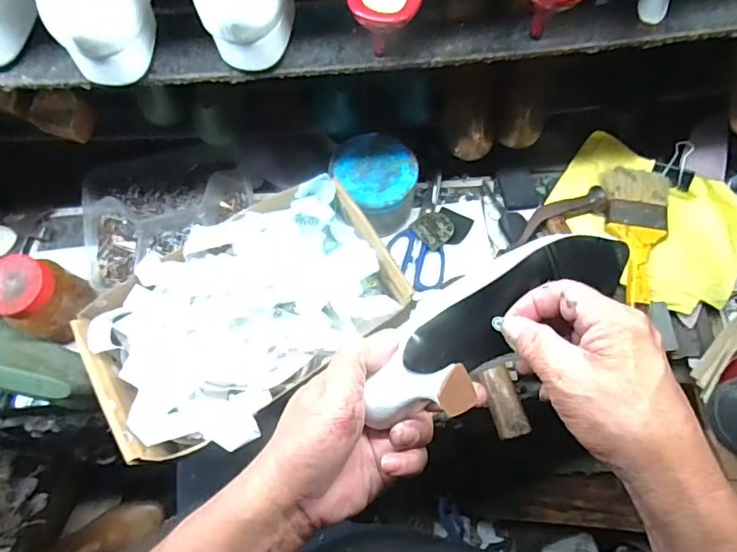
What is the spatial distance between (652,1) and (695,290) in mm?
359

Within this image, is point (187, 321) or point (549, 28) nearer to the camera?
point (549, 28)

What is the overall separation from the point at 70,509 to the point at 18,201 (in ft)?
1.946

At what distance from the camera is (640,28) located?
43.1cm

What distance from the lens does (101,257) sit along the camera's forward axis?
0.655 meters

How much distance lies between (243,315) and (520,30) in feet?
1.199

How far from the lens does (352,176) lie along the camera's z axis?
622mm

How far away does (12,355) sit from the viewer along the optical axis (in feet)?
1.876

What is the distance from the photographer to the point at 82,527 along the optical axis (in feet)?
3.199

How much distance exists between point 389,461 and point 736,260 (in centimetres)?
53.5

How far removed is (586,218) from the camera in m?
0.659

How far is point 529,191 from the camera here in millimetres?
683

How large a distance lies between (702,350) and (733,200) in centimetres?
18.3

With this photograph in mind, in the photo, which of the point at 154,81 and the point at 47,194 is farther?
the point at 47,194

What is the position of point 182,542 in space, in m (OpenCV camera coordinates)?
(-0.108, 0.154, 0.300)

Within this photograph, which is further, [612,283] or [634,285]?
[634,285]

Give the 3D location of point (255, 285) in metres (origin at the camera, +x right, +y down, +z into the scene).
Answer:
(-0.118, 0.010, 0.545)

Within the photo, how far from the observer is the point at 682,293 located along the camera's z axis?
632 millimetres

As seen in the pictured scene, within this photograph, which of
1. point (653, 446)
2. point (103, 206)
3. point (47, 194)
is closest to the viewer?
point (653, 446)

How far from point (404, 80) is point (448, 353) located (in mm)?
383

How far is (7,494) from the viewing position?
2.310 ft

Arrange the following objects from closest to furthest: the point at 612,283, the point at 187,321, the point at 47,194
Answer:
the point at 612,283 → the point at 187,321 → the point at 47,194

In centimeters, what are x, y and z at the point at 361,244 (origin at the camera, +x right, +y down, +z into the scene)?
(-0.8, -3.6, 59.3)
